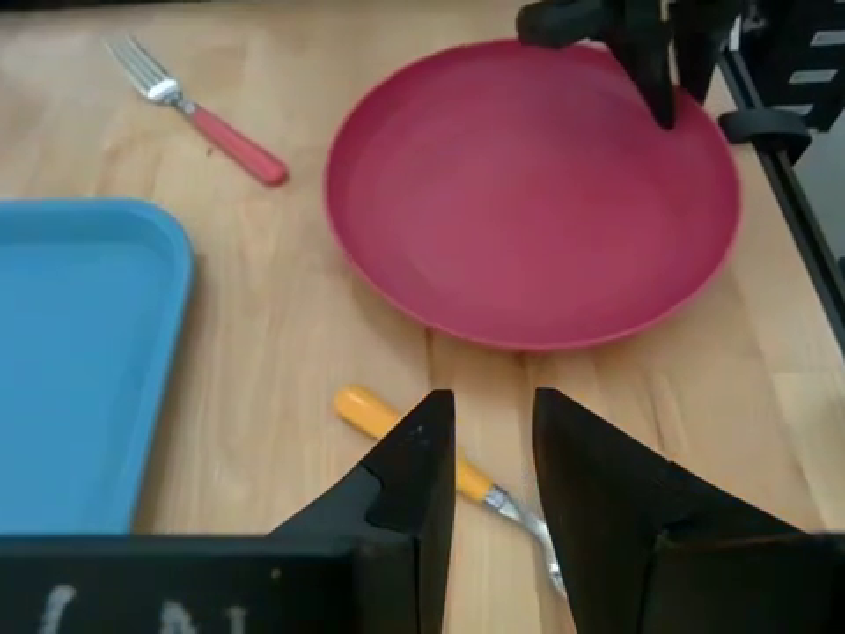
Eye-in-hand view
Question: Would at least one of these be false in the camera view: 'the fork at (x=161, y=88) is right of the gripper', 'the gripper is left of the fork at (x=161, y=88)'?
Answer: yes

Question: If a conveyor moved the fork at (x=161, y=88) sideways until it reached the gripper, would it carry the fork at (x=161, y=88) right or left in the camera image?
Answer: right

